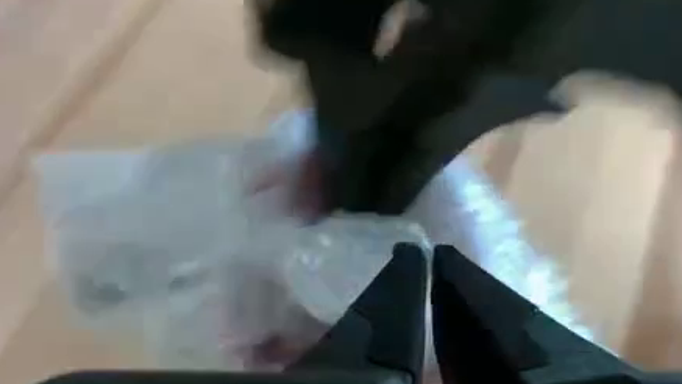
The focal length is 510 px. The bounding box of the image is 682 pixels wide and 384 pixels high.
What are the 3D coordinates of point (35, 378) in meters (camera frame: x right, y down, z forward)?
(-0.130, 0.080, 0.229)

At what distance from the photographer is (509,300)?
0.076 metres

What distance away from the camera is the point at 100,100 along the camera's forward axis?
270mm

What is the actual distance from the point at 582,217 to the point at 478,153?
7.3cm

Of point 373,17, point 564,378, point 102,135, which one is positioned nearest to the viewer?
point 564,378

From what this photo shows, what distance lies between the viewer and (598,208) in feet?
0.942

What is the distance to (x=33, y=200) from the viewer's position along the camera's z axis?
25.2 cm

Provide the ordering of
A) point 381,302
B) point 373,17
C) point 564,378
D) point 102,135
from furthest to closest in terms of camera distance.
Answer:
point 102,135 > point 373,17 > point 381,302 > point 564,378

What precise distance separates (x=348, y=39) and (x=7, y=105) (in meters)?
0.231

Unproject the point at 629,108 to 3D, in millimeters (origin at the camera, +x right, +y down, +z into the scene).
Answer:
(189, -55, 312)

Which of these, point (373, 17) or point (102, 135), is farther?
point (102, 135)

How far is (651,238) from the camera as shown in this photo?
285 millimetres

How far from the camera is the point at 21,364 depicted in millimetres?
230

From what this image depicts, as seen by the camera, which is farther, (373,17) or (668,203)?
(668,203)

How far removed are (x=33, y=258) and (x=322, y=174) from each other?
0.175 metres

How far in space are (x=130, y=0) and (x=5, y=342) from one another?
18.2 cm

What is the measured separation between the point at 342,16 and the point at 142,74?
0.678ft

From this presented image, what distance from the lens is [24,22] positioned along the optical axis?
0.912 feet

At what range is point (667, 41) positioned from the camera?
0.061m

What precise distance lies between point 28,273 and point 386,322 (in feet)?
0.742

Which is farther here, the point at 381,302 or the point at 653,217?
the point at 653,217

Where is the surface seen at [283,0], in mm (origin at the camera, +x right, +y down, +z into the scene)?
(-11, -37, 99)

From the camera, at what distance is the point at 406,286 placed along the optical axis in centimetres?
8.2
